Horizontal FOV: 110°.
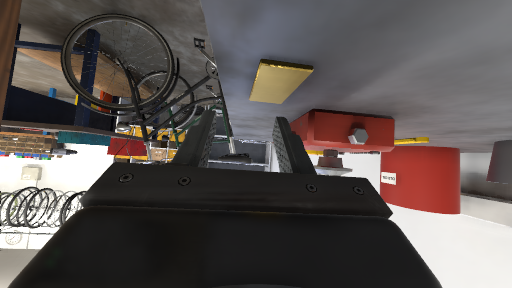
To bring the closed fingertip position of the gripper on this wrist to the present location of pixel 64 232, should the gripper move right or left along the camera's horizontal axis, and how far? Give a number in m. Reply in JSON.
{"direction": "left", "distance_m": 0.042}

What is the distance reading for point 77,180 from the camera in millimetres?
3745

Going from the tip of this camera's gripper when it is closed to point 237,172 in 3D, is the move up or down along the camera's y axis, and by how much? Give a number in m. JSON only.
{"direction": "down", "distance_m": 0.031}

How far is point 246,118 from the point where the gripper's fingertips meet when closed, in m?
0.114

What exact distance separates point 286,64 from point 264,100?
0.210ft

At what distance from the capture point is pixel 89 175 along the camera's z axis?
3772 mm

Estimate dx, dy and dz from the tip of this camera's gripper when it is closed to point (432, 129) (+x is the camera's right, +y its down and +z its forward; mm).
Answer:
(260, -2, 96)

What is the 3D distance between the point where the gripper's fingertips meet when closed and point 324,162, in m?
0.125

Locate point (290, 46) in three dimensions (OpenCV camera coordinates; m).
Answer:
(0.017, -0.049, 0.091)

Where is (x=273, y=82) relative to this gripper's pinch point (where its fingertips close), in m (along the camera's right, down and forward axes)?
(0.022, -0.024, -0.036)

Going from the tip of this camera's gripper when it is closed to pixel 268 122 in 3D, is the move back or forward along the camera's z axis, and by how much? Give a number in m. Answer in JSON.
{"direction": "forward", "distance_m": 0.131}

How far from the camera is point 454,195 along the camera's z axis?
438mm

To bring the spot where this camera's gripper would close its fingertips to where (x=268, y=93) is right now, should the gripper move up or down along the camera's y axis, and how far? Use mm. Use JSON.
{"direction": "up", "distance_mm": 23}

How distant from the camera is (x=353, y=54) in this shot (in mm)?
94

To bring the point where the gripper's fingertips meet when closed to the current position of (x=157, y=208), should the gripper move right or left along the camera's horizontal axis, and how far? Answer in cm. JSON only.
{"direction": "left", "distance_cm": 2.3}

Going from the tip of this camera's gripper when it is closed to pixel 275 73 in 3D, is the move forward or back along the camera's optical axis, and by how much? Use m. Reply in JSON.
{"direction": "back", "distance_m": 0.050}

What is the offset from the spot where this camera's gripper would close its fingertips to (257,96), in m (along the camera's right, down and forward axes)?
(0.011, -0.023, -0.005)

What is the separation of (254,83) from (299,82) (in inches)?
1.25

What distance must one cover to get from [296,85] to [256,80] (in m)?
0.029

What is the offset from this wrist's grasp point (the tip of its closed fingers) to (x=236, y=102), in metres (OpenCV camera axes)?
(-0.011, -0.026, 0.032)
